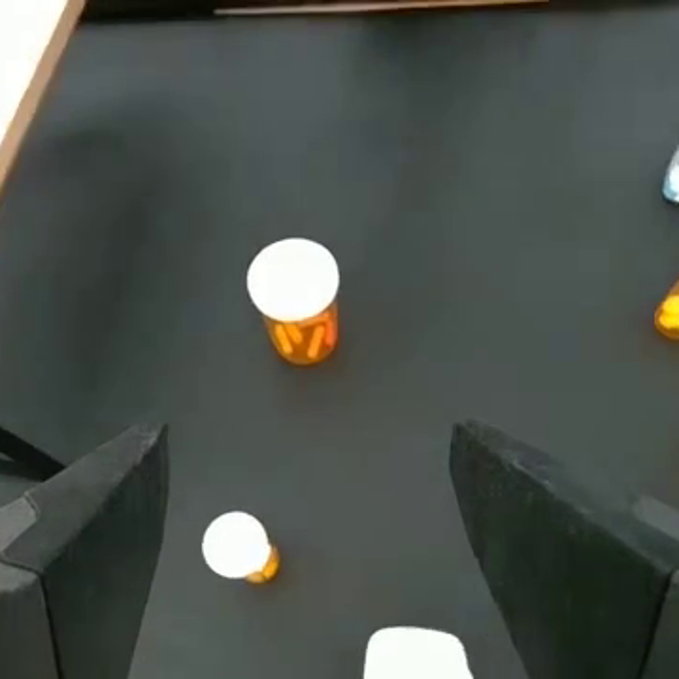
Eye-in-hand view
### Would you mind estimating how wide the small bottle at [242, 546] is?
3.3 cm

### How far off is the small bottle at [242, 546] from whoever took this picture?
26.2 cm

